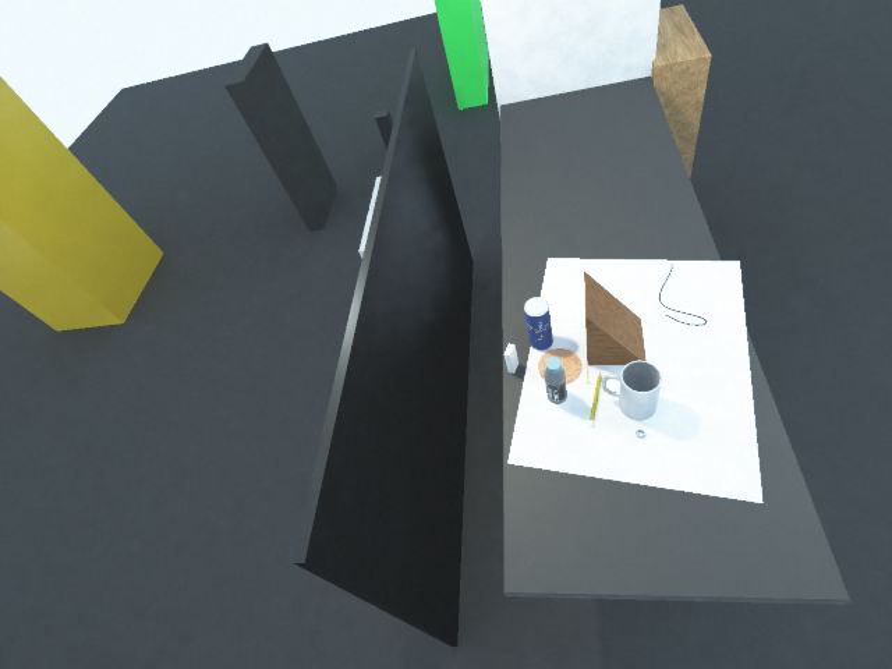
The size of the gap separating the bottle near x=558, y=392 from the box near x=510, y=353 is 9.0 centimetres.
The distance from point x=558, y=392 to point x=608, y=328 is 16.5 centimetres.
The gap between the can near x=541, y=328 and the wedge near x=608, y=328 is 7.4 centimetres.
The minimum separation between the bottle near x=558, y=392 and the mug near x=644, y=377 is 6.8 centimetres.
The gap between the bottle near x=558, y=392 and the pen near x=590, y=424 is 5.4 centimetres.
